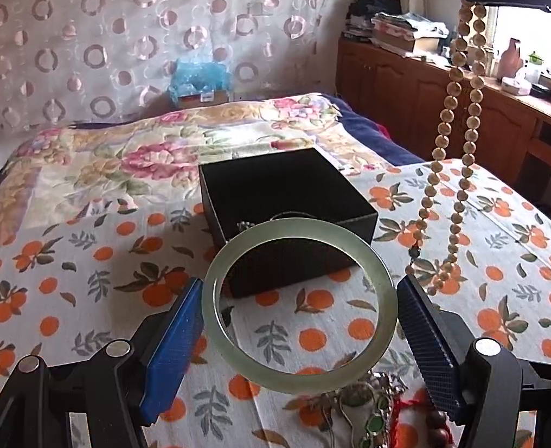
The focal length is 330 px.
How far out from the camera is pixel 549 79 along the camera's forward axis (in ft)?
3.559

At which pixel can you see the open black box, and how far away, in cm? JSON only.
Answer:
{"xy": [248, 179], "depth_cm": 34.1}

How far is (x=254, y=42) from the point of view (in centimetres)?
187.0

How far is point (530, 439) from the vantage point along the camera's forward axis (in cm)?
14.8

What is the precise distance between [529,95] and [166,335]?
5.435 feet

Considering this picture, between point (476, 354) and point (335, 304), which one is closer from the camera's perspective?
point (476, 354)

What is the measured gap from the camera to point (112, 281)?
0.274 meters

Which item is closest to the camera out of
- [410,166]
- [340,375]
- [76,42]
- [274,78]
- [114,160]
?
[340,375]

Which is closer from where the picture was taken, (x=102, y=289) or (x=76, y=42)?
(x=102, y=289)

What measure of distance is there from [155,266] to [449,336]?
26.5 centimetres

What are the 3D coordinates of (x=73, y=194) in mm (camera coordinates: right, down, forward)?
(-609, -74, 869)

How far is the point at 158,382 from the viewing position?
0.072m

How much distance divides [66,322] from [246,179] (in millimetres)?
224

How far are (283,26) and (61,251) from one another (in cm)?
202.5

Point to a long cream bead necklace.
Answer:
[474, 122]

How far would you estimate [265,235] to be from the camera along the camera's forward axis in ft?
0.416

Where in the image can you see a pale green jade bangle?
(248, 364)

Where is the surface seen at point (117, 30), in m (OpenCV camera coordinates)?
(-0.941, -1.082, 1.529)

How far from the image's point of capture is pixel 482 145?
1.255m

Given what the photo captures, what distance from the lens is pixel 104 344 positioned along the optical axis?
223mm
